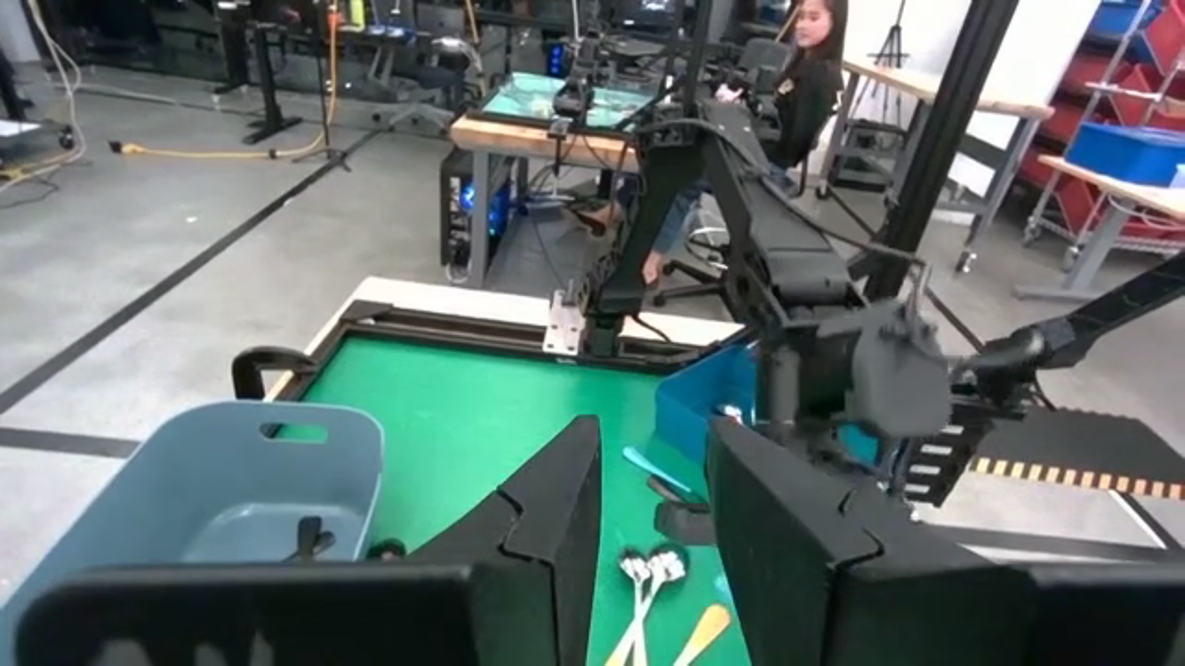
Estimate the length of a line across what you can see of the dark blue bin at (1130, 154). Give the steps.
Actual span ≈ 23.8 cm
Opposite edges: (1122, 177), (1129, 128)
Apparent span = √((1129 - 1122)² + (177 - 128)²) = 49 px
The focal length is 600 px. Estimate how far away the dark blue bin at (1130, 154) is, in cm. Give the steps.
Distance from the camera = focal length × actual span / apparent span = 600 × 23.8 / 49 = 291.4 cm
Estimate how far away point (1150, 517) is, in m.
2.018
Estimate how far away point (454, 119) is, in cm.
429.0
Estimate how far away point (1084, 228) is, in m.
3.716
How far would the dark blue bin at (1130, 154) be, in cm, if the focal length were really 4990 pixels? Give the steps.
Distance from the camera = focal length × actual span / apparent span = 4990 × 23.8 / 49 = 2423.7 cm
